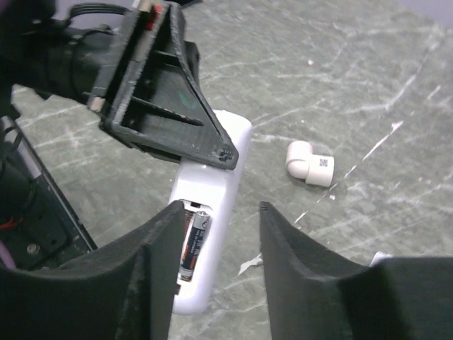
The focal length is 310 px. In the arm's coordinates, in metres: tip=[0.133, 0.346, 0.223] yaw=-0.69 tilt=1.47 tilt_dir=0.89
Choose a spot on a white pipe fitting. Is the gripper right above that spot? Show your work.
White pipe fitting: pixel (311, 166)
Where the gripper would land: (234, 298)
Error right in the image: about 0.093 m
Error up in the image: about 0.143 m
Image right, in the arm's axes = (cos(yaw), sin(yaw)) = (cos(-0.69), sin(-0.69)) = (0.771, -0.637)
Image up, in the arm's axes = (-sin(yaw), cos(yaw)) = (0.637, 0.771)
Move = error right * image right + error up * image up = 0.093 * (0.771, -0.637) + 0.143 * (0.637, 0.771) = (0.163, 0.051) m
Target = tip + move = (0.133, 0.346) + (0.163, 0.051) = (0.296, 0.397) m
Distance to move = sqrt(0.163^2 + 0.051^2) = 0.171 m
Lined up (within 0.02 m)? 0.171 >= 0.02, so no
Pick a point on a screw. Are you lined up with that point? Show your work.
Screw: pixel (33, 247)
Where the gripper would land: (234, 298)
Error right in the image: about -0.226 m
Error up in the image: about 0.049 m
Image right, in the arm's axes = (cos(yaw), sin(yaw)) = (cos(-0.69), sin(-0.69)) = (0.771, -0.637)
Image up, in the arm's axes = (-sin(yaw), cos(yaw)) = (0.637, 0.771)
Move = error right * image right + error up * image up = -0.226 * (0.771, -0.637) + 0.049 * (0.637, 0.771) = (-0.143, 0.182) m
Target = tip + move = (0.133, 0.346) + (-0.143, 0.182) = (-0.010, 0.528) m
Distance to move = sqrt((-0.143)^2 + 0.182^2) = 0.231 m
Lined up (within 0.02 m)? 0.231 >= 0.02, so no
